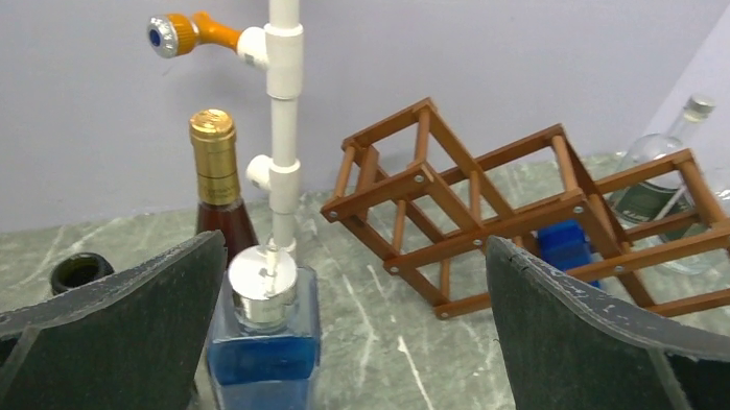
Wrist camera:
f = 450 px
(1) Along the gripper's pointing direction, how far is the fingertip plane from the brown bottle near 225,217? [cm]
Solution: 11.3 centimetres
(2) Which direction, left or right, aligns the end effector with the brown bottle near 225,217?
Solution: left
